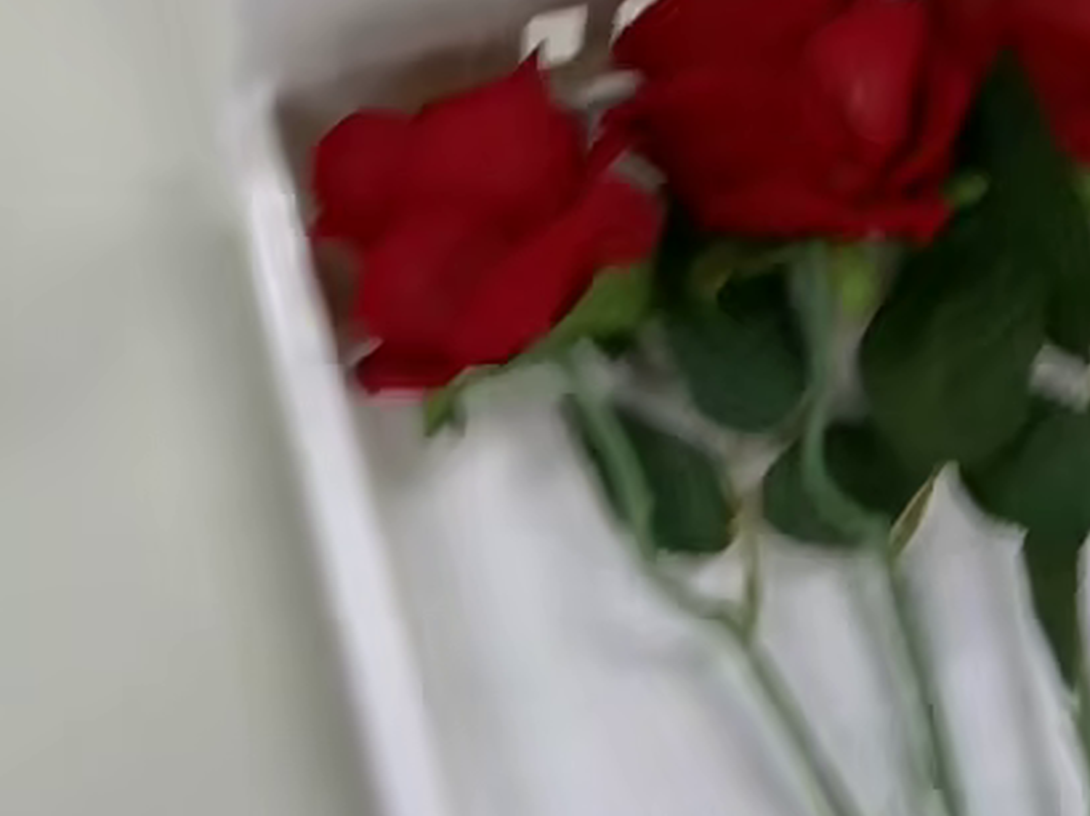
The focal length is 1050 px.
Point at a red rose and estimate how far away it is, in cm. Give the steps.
Pixel: (485, 224)
Edge pixels: (359, 261), (617, 178)
Size in pixels = √((617 - 359)² + (261 - 178)²) = 271 px
Actual size ≈ 6.0 cm
Distance = focal length · actual size / size in pixels = 1050 · 6.0 / 271 = 23.2 cm
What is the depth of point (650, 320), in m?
0.260
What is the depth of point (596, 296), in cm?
23.8
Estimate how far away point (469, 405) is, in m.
0.287
